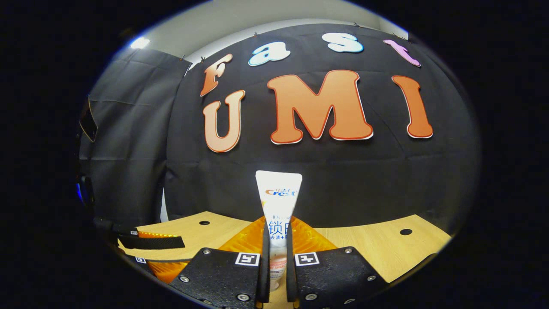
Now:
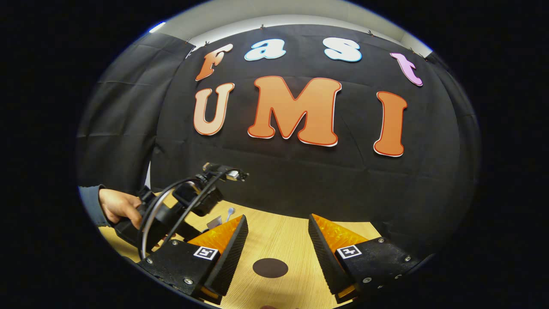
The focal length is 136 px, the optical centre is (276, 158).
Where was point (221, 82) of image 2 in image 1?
[229, 92]
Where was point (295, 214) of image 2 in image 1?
[340, 223]
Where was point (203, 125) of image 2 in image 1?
[217, 142]
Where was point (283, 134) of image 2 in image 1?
[313, 135]
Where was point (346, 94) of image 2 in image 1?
[365, 82]
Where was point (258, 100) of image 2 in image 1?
[276, 102]
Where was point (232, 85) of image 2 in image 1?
[243, 92]
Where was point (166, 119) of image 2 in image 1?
[175, 141]
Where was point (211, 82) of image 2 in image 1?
[217, 95]
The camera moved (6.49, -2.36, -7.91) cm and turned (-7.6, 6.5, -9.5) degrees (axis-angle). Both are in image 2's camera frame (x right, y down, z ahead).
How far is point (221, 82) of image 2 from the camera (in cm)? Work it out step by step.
Same point in image 1: (229, 92)
Lens distortion: too large to triangulate
Estimated depth: about 56.5 cm
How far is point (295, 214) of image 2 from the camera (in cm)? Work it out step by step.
Same point in image 1: (340, 223)
Lens distortion: too large to triangulate
Estimated depth: about 57.0 cm
